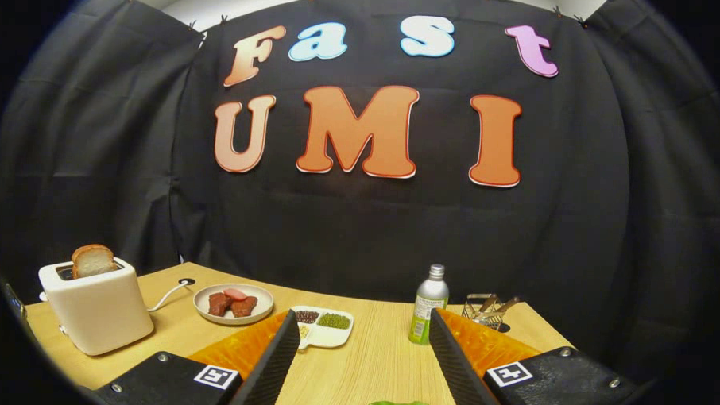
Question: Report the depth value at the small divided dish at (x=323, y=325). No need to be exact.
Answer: 0.49 meters.

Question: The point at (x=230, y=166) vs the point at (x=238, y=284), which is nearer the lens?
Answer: The point at (x=238, y=284).

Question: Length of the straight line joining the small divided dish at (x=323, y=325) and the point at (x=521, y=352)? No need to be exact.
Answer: 0.50 meters.

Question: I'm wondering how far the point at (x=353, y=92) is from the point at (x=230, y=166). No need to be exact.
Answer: 0.58 meters.

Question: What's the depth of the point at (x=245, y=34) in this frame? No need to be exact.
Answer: 0.94 meters.

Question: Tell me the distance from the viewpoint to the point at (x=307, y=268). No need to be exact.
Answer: 0.87 meters.

